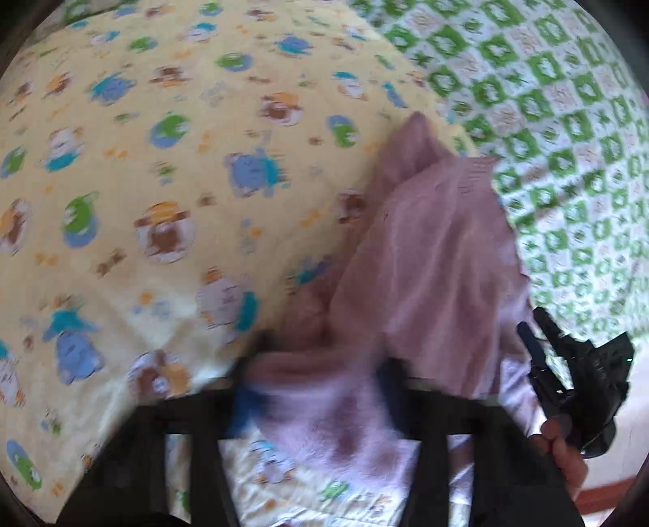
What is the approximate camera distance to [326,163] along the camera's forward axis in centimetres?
16.5

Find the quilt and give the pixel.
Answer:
(548, 122)

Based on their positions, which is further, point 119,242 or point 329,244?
point 329,244

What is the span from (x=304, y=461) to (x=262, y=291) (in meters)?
0.097

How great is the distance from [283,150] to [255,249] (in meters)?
0.071

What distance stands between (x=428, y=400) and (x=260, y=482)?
0.103 m

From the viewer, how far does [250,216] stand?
0.436 feet

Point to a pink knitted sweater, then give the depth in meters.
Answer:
(426, 264), 0.160 meters

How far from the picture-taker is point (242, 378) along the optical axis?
8.4 cm

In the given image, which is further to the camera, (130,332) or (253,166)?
(253,166)

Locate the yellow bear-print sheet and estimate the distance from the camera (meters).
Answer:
[162, 183], 0.108 meters

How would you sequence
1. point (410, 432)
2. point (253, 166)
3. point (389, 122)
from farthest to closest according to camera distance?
point (389, 122)
point (253, 166)
point (410, 432)

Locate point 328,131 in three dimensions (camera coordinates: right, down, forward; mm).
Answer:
(7, -106, 169)

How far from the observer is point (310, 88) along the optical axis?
0.164 meters

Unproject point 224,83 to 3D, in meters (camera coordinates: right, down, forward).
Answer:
(-0.068, -0.135, 0.133)

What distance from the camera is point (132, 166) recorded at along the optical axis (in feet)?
0.322

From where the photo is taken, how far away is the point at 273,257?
5.36 inches

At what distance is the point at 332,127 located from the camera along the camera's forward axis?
17.0 centimetres

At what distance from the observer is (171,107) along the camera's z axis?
0.369ft

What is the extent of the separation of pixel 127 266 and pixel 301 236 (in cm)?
9.9
